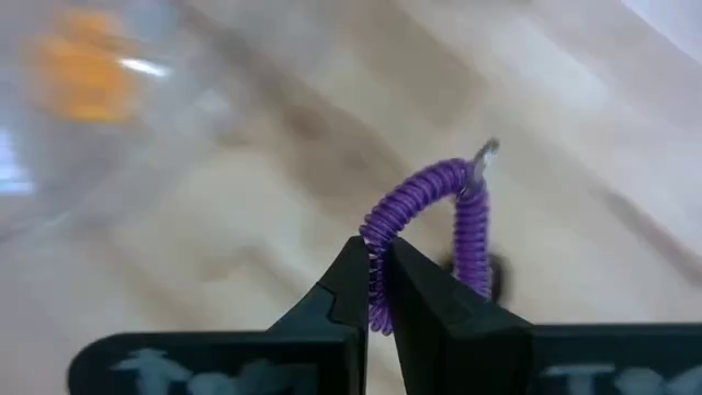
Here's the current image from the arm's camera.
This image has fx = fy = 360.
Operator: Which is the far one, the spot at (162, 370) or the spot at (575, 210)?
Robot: The spot at (575, 210)
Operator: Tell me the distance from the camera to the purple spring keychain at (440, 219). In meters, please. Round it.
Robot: 0.23 m
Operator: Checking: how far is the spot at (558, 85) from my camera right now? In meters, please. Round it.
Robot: 0.22 m
